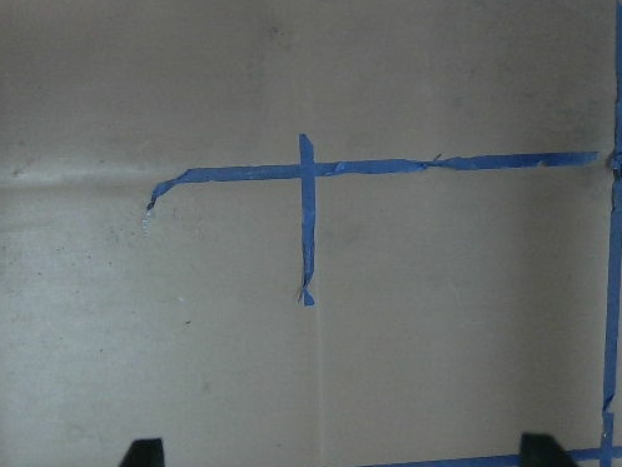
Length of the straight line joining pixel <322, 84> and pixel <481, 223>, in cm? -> Close to 15.9 cm.
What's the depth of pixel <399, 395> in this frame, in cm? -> 45.9 cm or so.
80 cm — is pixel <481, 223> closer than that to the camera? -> Yes
